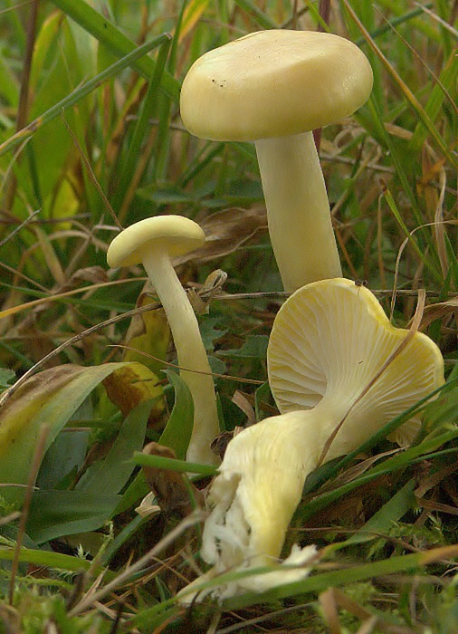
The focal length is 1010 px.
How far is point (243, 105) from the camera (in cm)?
18.7
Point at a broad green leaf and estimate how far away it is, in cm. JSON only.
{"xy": [118, 456], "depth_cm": 20.6}
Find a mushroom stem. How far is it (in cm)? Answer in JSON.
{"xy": [186, 353], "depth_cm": 21.3}
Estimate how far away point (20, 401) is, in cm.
20.7
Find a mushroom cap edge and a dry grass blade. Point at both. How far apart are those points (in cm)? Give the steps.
Mushroom cap edge: pixel (155, 235), depth ~ 20.1 cm
Dry grass blade: pixel (27, 506), depth ~ 16.4 cm
Difference across the image ~ 5.0 cm
Depth difference = 20.1 - 16.4 = 3.7 cm
Total distance = sqrt(difference across the image**2 + depth difference**2) = sqrt(5.0**2 + 3.7**2) = 6.2 cm
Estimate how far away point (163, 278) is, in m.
0.213
